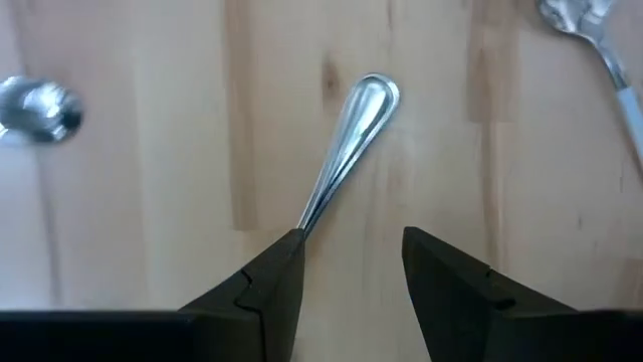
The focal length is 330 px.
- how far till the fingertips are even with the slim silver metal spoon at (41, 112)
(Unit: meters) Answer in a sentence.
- Measured along the approach axis, the fingertips are short of the slim silver metal spoon at (41, 112) by 0.059 meters.
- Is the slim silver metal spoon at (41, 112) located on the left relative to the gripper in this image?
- yep
